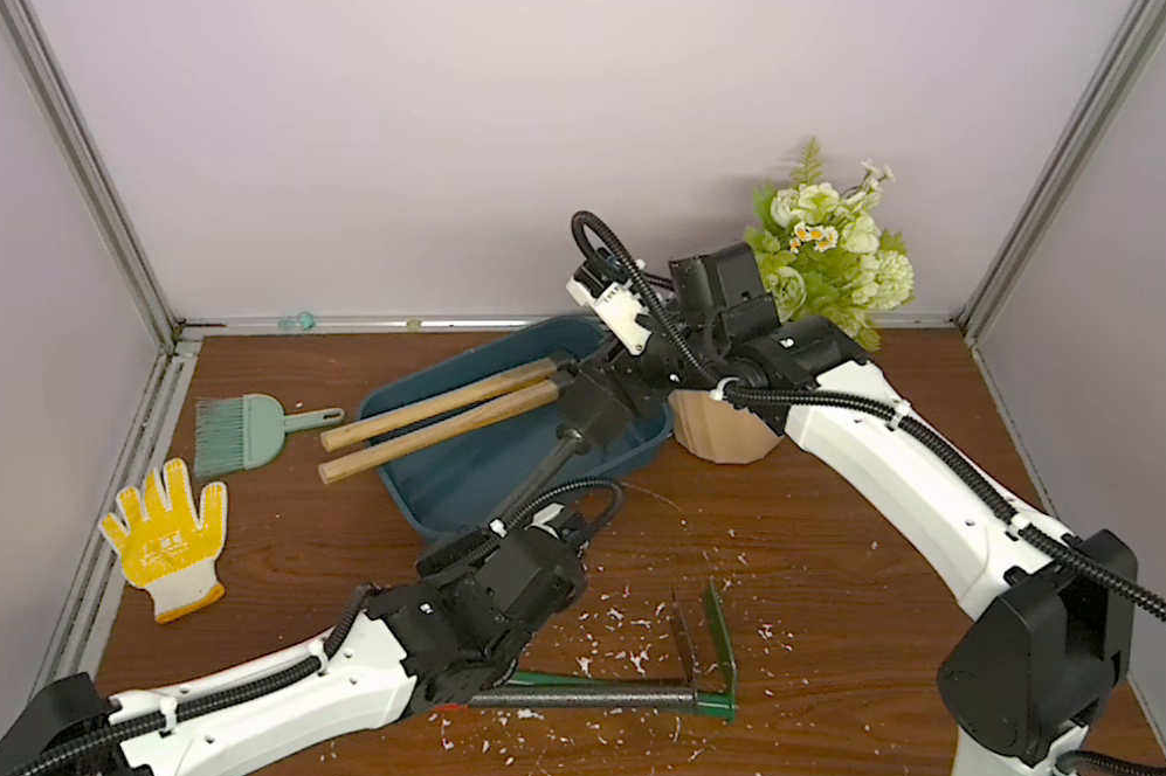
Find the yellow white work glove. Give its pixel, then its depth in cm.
(171, 551), 100.4 cm
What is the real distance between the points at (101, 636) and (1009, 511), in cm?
91.1
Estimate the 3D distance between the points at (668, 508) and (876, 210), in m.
0.413
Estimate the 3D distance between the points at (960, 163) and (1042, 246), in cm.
16.7
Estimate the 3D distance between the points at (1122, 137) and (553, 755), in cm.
93.0
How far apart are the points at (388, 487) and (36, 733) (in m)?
0.544
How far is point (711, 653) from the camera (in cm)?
91.7
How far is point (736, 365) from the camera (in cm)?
62.6
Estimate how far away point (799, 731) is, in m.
0.868
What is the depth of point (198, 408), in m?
1.137
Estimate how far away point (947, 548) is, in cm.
51.6
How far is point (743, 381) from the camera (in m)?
0.605
